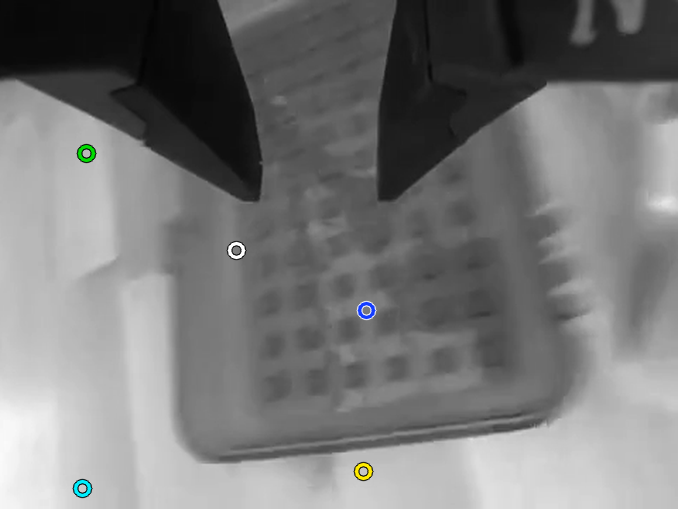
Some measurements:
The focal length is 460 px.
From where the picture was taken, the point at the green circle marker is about 0.272 metres away.
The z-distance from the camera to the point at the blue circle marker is 0.184 metres.
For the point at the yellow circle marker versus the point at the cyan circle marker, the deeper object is the point at the cyan circle marker.
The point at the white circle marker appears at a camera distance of 0.215 metres.
